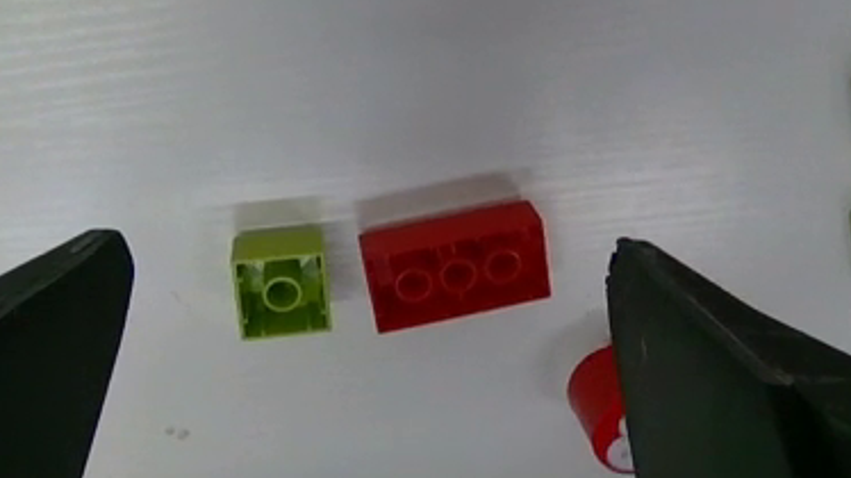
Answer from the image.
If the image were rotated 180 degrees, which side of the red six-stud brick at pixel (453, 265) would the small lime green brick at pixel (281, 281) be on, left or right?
right
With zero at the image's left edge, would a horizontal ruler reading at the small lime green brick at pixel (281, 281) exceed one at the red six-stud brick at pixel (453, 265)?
no
